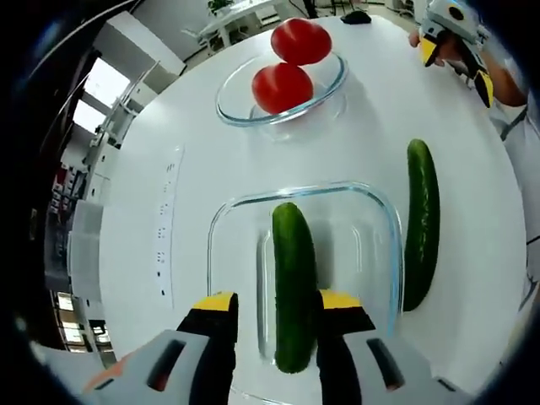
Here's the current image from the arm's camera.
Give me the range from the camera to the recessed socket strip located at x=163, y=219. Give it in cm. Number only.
27.1
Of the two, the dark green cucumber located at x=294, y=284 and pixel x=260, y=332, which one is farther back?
pixel x=260, y=332
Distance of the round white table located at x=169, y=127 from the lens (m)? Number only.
0.367
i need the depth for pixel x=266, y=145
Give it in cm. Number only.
22.3
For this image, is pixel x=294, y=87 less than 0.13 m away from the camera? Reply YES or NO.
NO.
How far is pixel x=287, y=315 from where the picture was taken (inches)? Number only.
4.1
